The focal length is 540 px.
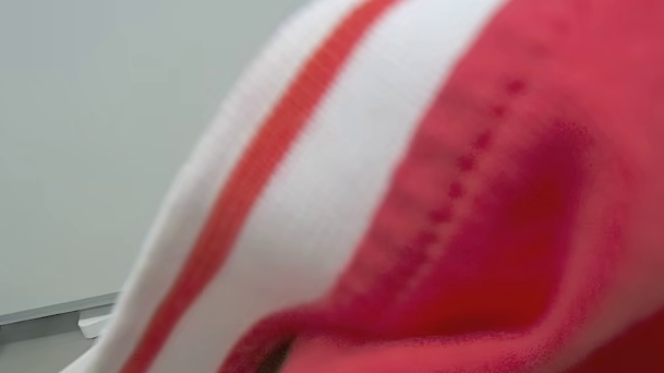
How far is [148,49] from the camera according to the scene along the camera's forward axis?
0.74 meters

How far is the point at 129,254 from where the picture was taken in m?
0.89

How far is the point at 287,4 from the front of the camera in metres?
0.71

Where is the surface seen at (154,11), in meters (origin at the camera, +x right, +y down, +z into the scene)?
(-0.231, -0.225, 0.716)

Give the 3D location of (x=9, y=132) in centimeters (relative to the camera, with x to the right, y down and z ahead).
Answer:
(-47.4, -7.9, 78.9)

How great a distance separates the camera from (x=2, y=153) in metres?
0.80

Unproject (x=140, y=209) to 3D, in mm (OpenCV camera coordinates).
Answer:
(-307, 38, 851)

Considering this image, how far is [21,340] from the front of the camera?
100.4 centimetres

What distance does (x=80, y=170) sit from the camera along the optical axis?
81.8cm

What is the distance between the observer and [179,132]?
792 mm

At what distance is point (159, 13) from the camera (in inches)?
28.23

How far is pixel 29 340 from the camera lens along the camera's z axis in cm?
99.8
